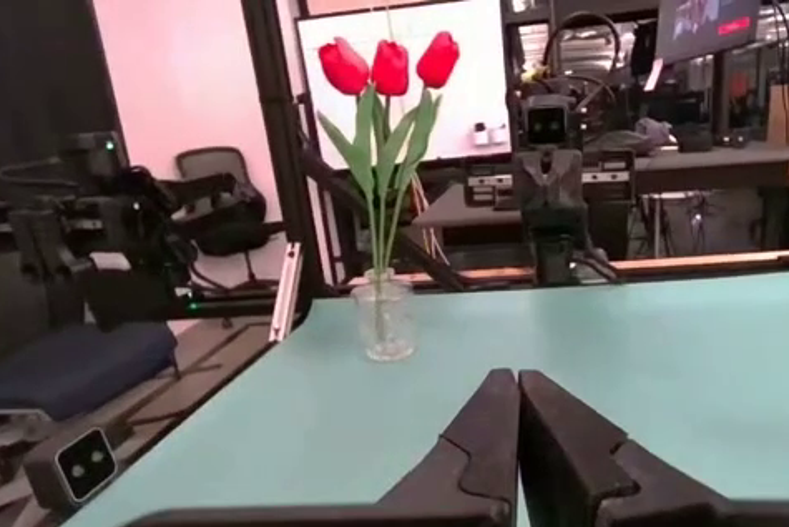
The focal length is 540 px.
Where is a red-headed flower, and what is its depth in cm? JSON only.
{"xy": [391, 55], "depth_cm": 46.6}
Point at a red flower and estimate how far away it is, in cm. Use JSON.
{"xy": [347, 72], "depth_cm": 45.7}
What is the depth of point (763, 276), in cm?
71.0
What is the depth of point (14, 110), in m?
2.01
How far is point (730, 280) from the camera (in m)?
0.71
